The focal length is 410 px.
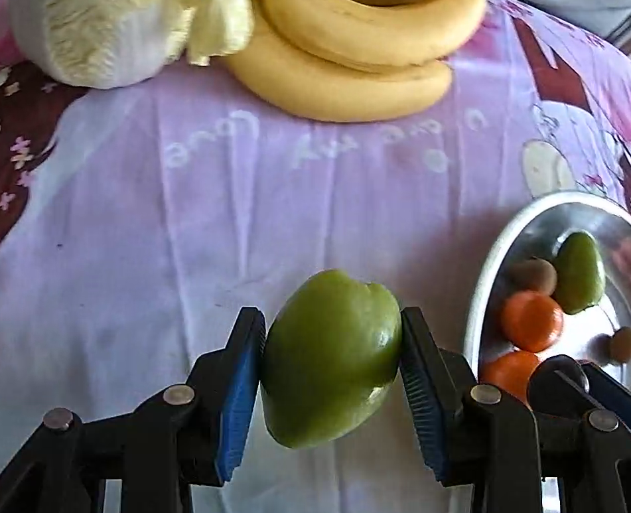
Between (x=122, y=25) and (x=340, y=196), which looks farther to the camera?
(x=340, y=196)

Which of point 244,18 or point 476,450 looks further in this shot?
point 244,18

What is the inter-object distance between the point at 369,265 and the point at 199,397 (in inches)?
5.39

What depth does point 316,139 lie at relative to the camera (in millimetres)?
222

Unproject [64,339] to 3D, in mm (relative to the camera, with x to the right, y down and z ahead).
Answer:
(-115, 41, 159)

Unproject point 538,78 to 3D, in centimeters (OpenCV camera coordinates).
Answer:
(19.8, -15.3, 29.5)

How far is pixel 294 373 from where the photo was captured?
10.1 cm

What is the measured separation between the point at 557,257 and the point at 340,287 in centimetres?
18.7

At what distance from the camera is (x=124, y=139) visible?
0.19 metres

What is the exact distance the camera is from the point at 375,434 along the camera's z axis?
180mm

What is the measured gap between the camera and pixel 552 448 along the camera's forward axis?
0.07 meters

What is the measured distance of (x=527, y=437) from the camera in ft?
0.21

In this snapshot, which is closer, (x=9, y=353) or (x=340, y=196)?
(x=9, y=353)

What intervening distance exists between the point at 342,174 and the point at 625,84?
0.40 m

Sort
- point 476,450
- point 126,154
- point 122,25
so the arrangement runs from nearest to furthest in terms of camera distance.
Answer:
point 476,450, point 122,25, point 126,154

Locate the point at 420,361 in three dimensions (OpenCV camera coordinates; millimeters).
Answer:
(25, 25, 93)

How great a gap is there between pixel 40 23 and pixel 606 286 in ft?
1.25

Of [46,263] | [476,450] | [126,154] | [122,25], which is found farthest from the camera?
[126,154]

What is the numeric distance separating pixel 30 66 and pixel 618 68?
1.908 feet

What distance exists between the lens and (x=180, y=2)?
13.9 centimetres

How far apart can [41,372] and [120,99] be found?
149mm

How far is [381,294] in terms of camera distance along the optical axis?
0.11 metres

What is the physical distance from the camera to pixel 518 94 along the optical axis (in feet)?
0.92
